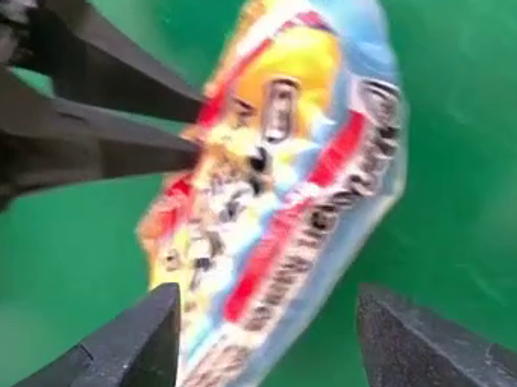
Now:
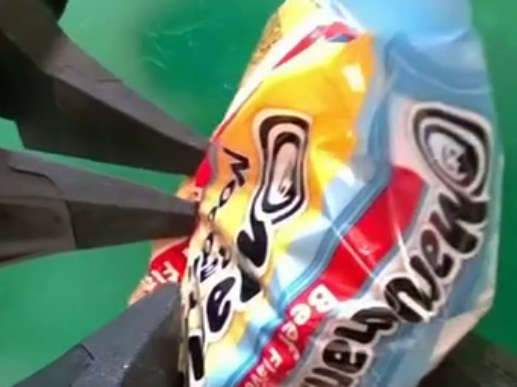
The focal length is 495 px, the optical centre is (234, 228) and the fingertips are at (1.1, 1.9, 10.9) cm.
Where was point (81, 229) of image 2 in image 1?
[108, 163]
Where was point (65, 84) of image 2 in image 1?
[95, 48]
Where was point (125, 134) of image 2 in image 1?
[142, 88]
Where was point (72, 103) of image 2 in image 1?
[100, 63]
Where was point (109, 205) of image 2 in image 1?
[133, 143]
